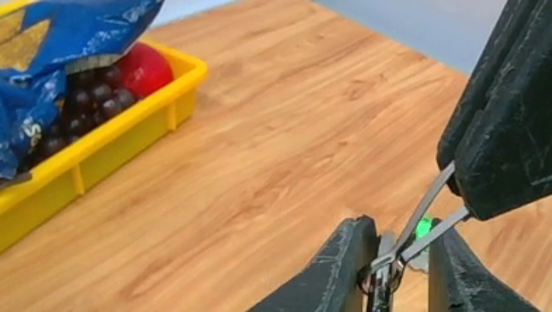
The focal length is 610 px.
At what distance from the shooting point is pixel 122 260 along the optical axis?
53.7 cm

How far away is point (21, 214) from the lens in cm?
53.4

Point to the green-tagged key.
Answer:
(420,229)

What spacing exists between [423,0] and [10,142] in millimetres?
620

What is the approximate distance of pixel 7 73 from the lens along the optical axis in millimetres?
569

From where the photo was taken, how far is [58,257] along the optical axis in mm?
537

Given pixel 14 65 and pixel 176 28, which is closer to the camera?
pixel 14 65

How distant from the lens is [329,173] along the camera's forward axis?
0.643 meters

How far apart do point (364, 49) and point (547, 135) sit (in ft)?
2.584

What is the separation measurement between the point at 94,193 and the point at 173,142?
0.337ft

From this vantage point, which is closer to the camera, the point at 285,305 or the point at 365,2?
the point at 285,305

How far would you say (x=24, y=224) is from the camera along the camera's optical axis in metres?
0.543

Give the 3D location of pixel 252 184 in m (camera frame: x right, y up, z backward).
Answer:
(-0.020, -0.029, -0.619)

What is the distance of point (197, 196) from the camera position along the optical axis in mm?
603

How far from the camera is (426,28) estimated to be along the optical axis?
92.4 centimetres

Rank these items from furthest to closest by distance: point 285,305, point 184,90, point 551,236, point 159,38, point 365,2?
point 365,2 > point 159,38 > point 184,90 > point 551,236 > point 285,305

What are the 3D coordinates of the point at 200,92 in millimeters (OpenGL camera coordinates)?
(-85, 75, -750)

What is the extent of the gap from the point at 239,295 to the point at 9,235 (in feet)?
0.616
